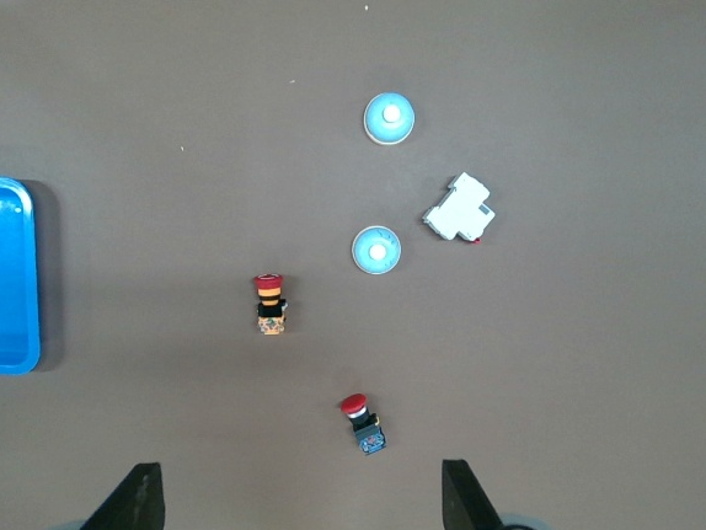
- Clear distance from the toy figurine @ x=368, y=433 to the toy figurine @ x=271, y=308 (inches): 5
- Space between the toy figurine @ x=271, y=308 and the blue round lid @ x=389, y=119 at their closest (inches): 8
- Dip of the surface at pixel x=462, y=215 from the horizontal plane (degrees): 1
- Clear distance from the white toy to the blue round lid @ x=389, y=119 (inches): 3
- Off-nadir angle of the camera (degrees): 6
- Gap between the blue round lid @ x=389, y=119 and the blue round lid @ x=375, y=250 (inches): 4
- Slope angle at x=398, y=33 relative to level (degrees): 0
